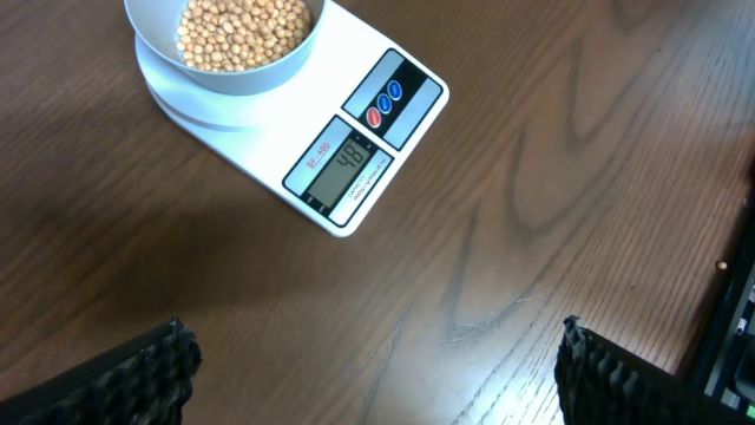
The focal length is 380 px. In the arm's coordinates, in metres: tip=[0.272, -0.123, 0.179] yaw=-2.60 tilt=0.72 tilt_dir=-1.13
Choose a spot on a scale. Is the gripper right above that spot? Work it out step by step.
Scale: at (321, 136)
Going straight down, the gripper lands at: (356, 326)
Offset right in the picture ≈ -0.030 m
Offset up in the picture ≈ 0.133 m
Picture right, in the arm's axes = (cos(yaw), sin(yaw)) = (cos(-2.60), sin(-2.60)) = (-0.857, -0.516)
Picture up, in the arm's axes = (-sin(yaw), cos(yaw)) = (0.516, -0.857)
Move = offset right × picture right + offset up × picture up = -0.030 × (-0.857, -0.516) + 0.133 × (0.516, -0.857) = (0.094, -0.099) m
New position = tip + move = (0.272, -0.123) + (0.094, -0.099) = (0.366, -0.222) m
Distance to move = √(0.094² + (-0.099)²) = 0.137 m
Lined up (within 0.02 m)? 0.137 ≥ 0.02, so no
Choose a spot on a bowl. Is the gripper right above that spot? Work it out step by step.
Bowl: at (221, 82)
Going straight down, the gripper lands at: (356, 326)
Offset right in the picture ≈ -0.086 m
Offset up in the picture ≈ 0.140 m
Picture right, in the arm's axes = (cos(yaw), sin(yaw)) = (cos(-2.60), sin(-2.60)) = (-0.857, -0.516)
Picture up, in the arm's axes = (-sin(yaw), cos(yaw)) = (0.516, -0.857)
Move = offset right × picture right + offset up × picture up = -0.086 × (-0.857, -0.516) + 0.140 × (0.516, -0.857) = (0.146, -0.076) m
New position = tip + move = (0.272, -0.123) + (0.146, -0.076) = (0.418, -0.199) m
Distance to move = √(0.146² + (-0.076)²) = 0.165 m
Lined up (within 0.02 m)? 0.165 ≥ 0.02, so no
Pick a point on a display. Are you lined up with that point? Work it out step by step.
Display: at (352, 157)
Going straight down, the gripper lands at: (356, 326)
Offset right in the picture ≈ -0.006 m
Offset up in the picture ≈ 0.119 m
Picture right, in the arm's axes = (cos(yaw), sin(yaw)) = (cos(-2.60), sin(-2.60)) = (-0.857, -0.516)
Picture up, in the arm's axes = (-sin(yaw), cos(yaw)) = (0.516, -0.857)
Move = offset right × picture right + offset up × picture up = -0.006 × (-0.857, -0.516) + 0.119 × (0.516, -0.857) = (0.067, -0.099) m
New position = tip + move = (0.272, -0.123) + (0.067, -0.099) = (0.339, -0.222) m
Distance to move = √(0.067² + (-0.099)²) = 0.120 m
Lined up (within 0.02 m)? 0.120 ≥ 0.02, so no
